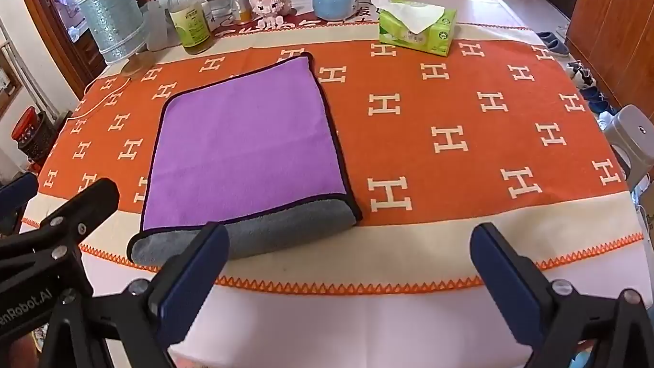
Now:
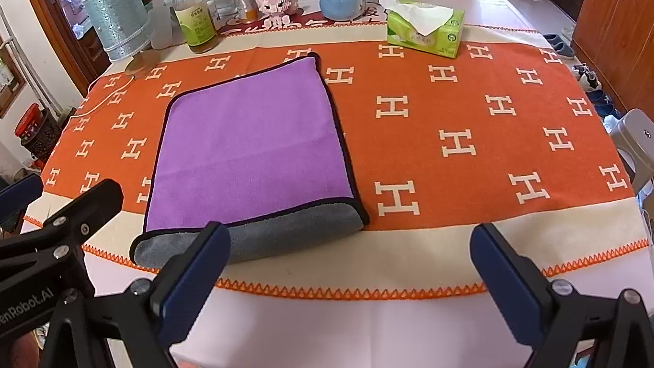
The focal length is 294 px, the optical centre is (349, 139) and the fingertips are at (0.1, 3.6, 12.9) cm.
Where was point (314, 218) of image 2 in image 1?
[308, 214]
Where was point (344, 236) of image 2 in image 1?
[338, 232]
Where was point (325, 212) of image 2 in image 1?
[318, 208]
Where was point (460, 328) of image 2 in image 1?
[457, 323]
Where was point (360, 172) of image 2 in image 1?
[353, 169]
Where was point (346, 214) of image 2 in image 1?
[339, 210]
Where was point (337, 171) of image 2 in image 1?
[331, 168]
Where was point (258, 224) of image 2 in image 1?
[253, 221]
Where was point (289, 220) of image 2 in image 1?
[283, 217]
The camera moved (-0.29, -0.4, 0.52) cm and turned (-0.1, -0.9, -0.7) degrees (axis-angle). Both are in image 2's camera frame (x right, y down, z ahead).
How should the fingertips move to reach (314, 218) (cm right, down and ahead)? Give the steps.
In image 1: (308, 214)
Lens distortion: small
Corrected for the turn = (308, 214) rotated by (0.1, 0.9, 0.7) degrees = (312, 213)
Disparity in y = 213 - 218 = -5 px, too small to triangulate
Depth by eye: about 30.4 cm
Right of the camera: about -3.7 cm
Down from the camera: about 8.5 cm
Offset = (right, down, depth) - fingertips = (-3.7, 8.5, 30.4) - (0.1, 3.6, 12.9) = (-3.8, 4.9, 17.5) cm
Between the fingers? no
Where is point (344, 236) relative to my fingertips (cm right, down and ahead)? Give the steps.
In image 1: (338, 232)
Lens distortion: small
Corrected for the turn = (338, 232) rotated by (0.1, 0.9, 0.7) degrees = (341, 231)
Disparity in y = 231 - 236 = -5 px, too small to triangulate
Depth by eye: about 30.8 cm
Right of the camera: about -0.5 cm
Down from the camera: about 10.6 cm
Offset = (right, down, depth) - fingertips = (-0.5, 10.6, 30.8) - (0.1, 3.6, 12.9) = (-0.6, 7.0, 17.9) cm
Between the fingers? no
